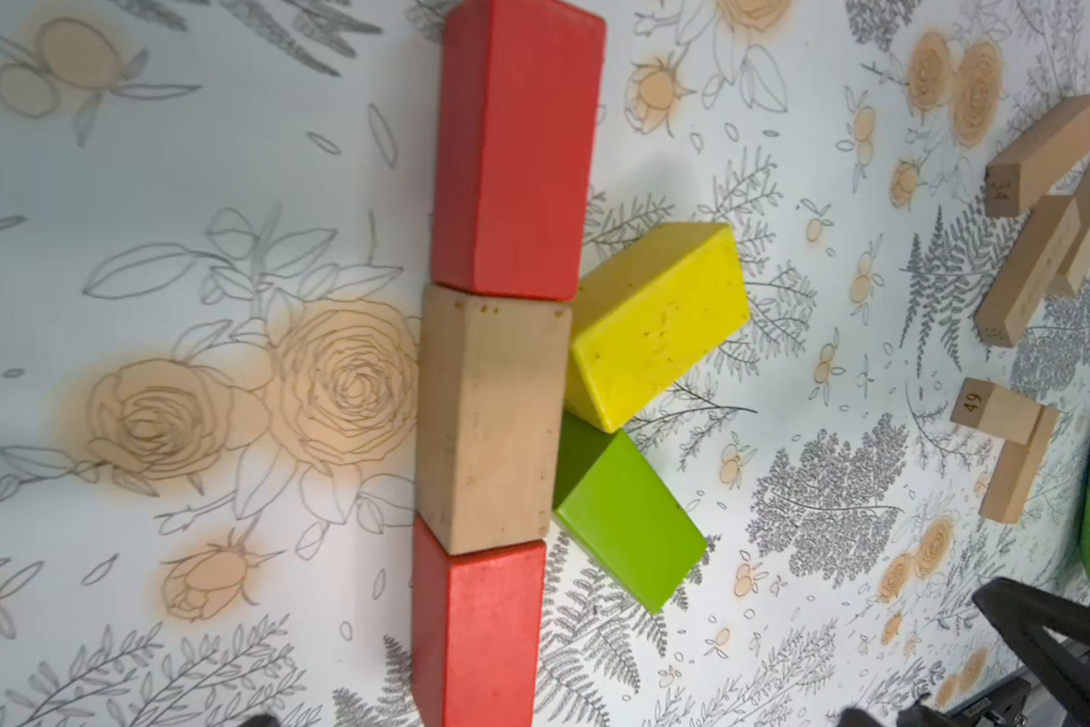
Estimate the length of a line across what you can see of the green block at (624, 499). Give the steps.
Physical span ≈ 2.9 cm
Edges: (581, 542), (654, 471)
Span in the image = √((654 - 581)² + (542 - 471)²) = 102 px
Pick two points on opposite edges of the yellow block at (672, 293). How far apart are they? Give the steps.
Physical span ≈ 6.1 cm
Edges: (567, 381), (735, 242)
Span in the image = √((735 - 567)² + (381 - 242)²) = 218 px
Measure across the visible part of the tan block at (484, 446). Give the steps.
Physical span ≈ 5.9 cm
Edges: (474, 552), (499, 297)
Span in the image = √((499 - 474)² + (552 - 297)²) = 256 px
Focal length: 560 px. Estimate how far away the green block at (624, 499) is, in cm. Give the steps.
Depth = focal length × physical span / span in the image = 560 × 2.9 / 102 = 15.9 cm
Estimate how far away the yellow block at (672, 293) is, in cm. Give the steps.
Depth = focal length × physical span / span in the image = 560 × 6.1 / 218 = 15.7 cm
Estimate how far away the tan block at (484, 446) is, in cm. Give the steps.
Depth = focal length × physical span / span in the image = 560 × 5.9 / 256 = 12.9 cm
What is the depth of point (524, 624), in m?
0.156
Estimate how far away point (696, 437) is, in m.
0.215
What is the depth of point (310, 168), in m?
0.127
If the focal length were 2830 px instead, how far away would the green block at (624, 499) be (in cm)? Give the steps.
Depth = focal length × physical span / span in the image = 2830 × 2.9 / 102 = 80.5 cm
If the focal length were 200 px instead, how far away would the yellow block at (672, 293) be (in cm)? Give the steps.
Depth = focal length × physical span / span in the image = 200 × 6.1 / 218 = 5.6 cm
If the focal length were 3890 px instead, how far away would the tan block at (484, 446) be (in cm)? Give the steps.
Depth = focal length × physical span / span in the image = 3890 × 5.9 / 256 = 89.7 cm
